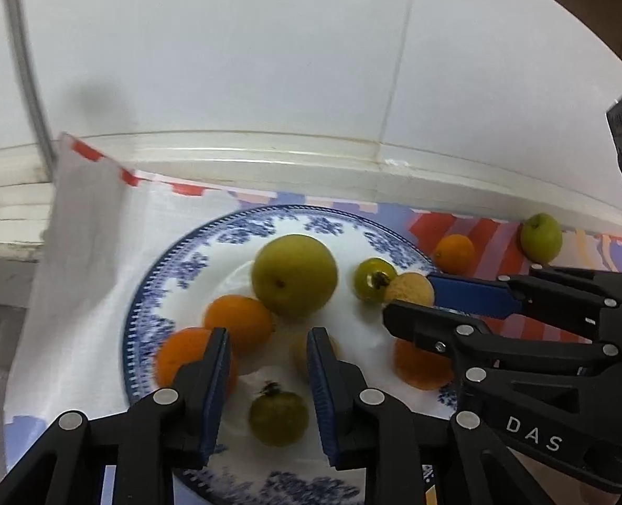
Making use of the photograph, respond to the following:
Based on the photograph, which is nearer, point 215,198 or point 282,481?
point 282,481

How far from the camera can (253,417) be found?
0.435 ft

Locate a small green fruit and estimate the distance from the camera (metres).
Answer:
(277,417), 0.131 metres

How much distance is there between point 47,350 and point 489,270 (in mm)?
342

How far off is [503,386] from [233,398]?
0.417 ft

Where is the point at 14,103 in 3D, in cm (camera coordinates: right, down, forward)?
(-25.5, -13.7, 16.9)

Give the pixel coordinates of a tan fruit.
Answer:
(301, 352)

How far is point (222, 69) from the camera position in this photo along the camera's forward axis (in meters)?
0.198

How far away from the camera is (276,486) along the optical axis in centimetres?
11.8

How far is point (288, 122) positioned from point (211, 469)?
23.5cm

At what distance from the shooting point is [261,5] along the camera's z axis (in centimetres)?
16.7

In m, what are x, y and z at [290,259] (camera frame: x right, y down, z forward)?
(-0.011, 0.004, 0.170)

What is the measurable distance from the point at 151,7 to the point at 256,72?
9.3 centimetres

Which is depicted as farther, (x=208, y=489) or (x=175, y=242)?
(x=175, y=242)

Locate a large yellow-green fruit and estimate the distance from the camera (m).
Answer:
(293, 274), 0.168 m

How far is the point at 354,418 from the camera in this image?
2.94 inches

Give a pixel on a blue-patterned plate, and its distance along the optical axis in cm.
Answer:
[188, 266], 19.9 cm

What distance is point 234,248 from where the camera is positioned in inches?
8.64

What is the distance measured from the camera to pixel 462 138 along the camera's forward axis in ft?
0.836

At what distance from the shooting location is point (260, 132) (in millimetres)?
240

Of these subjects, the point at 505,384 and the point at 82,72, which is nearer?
the point at 505,384
